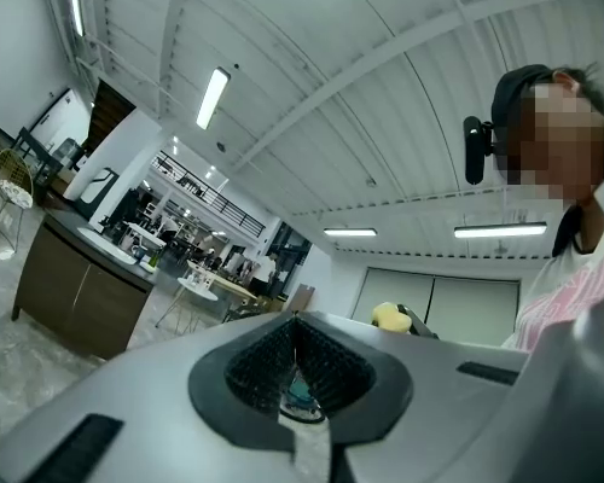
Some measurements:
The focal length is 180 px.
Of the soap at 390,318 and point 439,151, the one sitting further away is point 439,151.
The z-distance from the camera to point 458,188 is 1.68 meters.
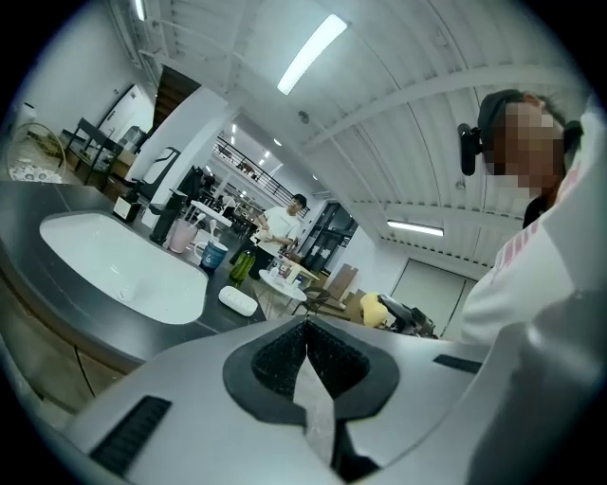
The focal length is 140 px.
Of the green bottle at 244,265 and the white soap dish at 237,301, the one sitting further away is the green bottle.
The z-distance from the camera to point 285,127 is 2.19 meters.
